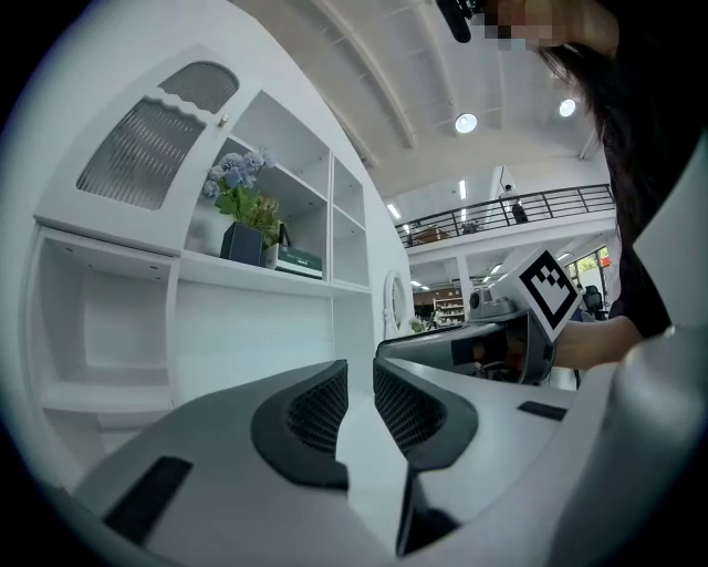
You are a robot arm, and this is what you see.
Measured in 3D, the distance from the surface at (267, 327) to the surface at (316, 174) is 0.674 m.
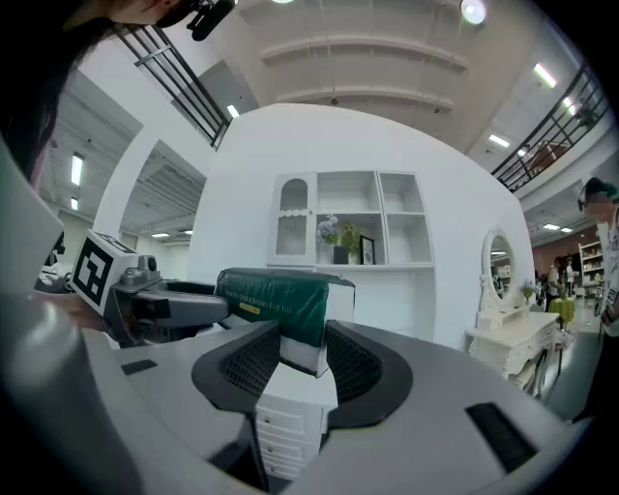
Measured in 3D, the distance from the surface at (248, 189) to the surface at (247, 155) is 0.539 m.
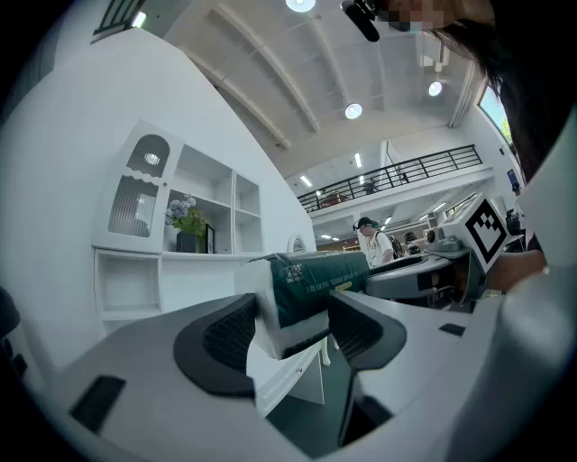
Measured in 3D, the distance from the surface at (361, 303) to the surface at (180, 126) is 1.445 m.
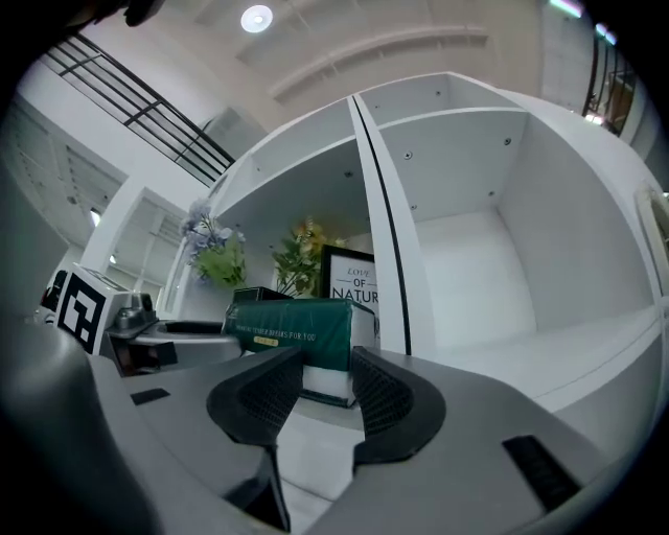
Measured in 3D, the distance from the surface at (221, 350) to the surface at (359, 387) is 0.122 m.
